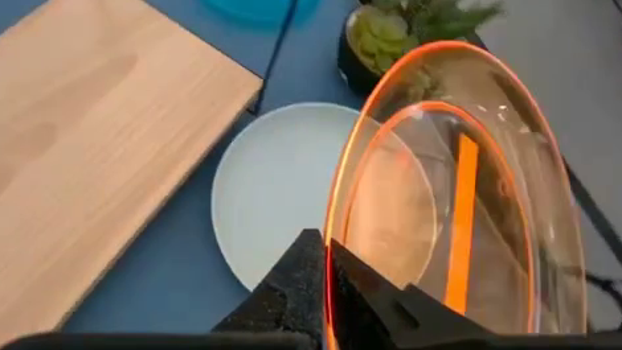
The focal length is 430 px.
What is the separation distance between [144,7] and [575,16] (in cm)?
217.9

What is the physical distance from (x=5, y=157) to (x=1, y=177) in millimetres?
16

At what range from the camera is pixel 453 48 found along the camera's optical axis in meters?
0.158

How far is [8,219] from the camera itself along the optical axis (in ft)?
0.927

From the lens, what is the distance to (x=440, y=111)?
0.163m

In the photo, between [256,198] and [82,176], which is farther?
[256,198]

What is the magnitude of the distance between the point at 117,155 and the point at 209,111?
84 millimetres

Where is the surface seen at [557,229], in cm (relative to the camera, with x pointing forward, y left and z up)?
(18.0, -9.8, -2.2)

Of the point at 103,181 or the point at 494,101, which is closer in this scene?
the point at 494,101

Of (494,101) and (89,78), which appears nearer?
(494,101)

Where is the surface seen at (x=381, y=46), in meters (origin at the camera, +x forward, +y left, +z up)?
(0.394, -0.063, 0.116)

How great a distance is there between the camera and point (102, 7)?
362 mm

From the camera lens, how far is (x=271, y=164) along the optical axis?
39.0cm

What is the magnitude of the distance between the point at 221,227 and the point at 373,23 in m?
0.231

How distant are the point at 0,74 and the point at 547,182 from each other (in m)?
0.374

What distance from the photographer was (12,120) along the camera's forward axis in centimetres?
30.6

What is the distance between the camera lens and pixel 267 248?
1.190 ft

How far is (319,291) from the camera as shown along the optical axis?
0.076 metres

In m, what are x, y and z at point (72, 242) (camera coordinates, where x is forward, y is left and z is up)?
(0.290, 0.169, -0.048)

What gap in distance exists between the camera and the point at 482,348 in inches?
1.54

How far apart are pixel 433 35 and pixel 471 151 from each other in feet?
0.837

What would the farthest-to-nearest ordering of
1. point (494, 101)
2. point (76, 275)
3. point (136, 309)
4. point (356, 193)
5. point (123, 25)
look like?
1. point (123, 25)
2. point (136, 309)
3. point (76, 275)
4. point (494, 101)
5. point (356, 193)

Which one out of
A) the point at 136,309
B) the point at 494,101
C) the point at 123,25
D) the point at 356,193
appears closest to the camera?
the point at 356,193
